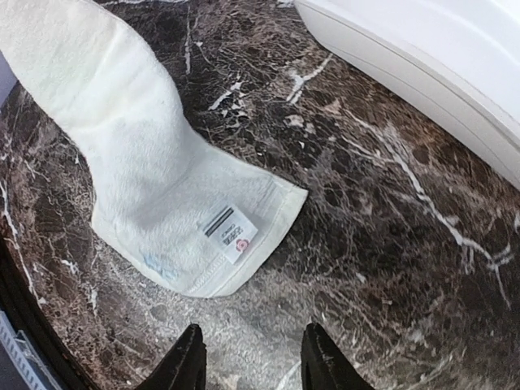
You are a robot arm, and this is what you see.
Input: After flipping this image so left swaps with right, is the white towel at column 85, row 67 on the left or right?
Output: right
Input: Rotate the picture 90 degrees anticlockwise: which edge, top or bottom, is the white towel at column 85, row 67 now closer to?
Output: bottom
